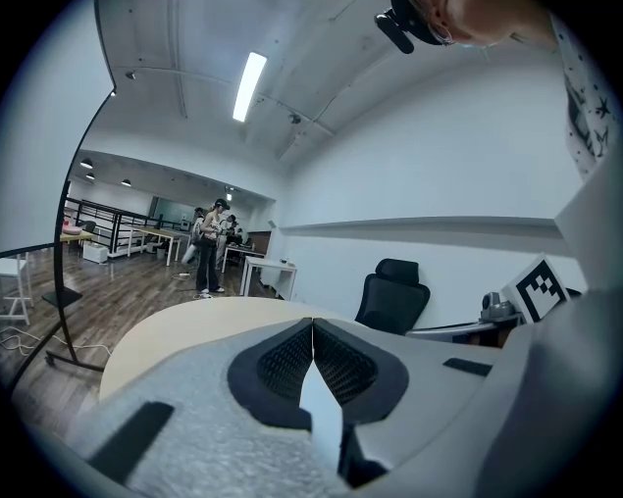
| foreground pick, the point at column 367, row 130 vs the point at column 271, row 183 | The point at column 367, row 130. |
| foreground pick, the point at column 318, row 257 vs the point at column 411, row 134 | The point at column 411, row 134. |
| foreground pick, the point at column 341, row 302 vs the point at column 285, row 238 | The point at column 341, row 302. |
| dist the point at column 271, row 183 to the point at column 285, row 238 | 139 centimeters. |
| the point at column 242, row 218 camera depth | 504 centimeters. |
